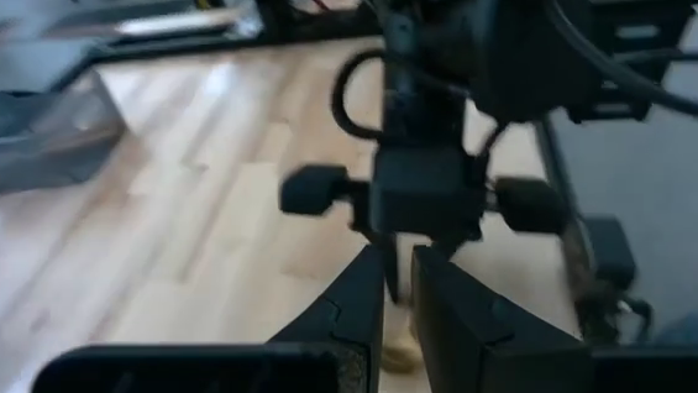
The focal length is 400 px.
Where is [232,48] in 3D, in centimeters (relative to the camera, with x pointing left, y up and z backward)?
(19.5, 24.9, -67.5)

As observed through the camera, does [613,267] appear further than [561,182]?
No

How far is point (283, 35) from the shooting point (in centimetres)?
64.9

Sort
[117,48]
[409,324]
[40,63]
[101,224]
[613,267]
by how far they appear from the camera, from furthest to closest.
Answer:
[40,63]
[117,48]
[101,224]
[409,324]
[613,267]

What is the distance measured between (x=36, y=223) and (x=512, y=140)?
0.536 metres

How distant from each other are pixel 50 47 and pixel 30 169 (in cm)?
364.7

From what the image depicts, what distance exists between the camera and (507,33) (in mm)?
169

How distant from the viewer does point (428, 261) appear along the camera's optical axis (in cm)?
9.4

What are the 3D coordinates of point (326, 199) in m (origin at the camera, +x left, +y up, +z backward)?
(0.015, -0.002, -0.281)

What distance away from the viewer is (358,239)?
0.361 meters

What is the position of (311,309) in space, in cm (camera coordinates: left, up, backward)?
(0.6, -1.9, -7.0)

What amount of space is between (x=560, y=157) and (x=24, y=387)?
504mm

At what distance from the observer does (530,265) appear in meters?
0.310

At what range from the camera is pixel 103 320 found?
1.159 ft

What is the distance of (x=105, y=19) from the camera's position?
3.504m

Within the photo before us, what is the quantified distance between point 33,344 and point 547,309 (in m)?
0.421

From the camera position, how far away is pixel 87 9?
3.782m

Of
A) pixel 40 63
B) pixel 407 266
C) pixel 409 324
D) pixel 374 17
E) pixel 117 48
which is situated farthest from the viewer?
pixel 40 63

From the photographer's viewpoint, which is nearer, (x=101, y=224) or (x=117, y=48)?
(x=101, y=224)

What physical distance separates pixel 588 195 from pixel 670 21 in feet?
1.157

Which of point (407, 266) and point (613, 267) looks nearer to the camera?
point (613, 267)

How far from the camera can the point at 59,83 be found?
68.9cm

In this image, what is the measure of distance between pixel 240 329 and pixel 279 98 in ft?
1.085
